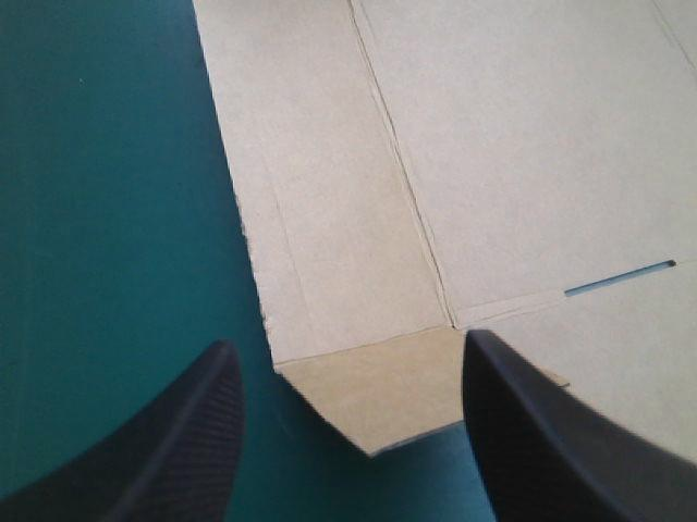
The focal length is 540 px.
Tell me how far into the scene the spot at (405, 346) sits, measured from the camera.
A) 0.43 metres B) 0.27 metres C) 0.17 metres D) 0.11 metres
B
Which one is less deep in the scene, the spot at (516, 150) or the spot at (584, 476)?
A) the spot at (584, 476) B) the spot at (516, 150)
A
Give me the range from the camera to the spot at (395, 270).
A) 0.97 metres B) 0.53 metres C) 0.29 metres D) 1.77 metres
C
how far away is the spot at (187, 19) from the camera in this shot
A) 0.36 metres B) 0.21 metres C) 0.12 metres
A
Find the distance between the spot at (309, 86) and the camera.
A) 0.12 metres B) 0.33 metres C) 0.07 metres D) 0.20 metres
B
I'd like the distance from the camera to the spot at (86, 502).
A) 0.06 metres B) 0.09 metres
A
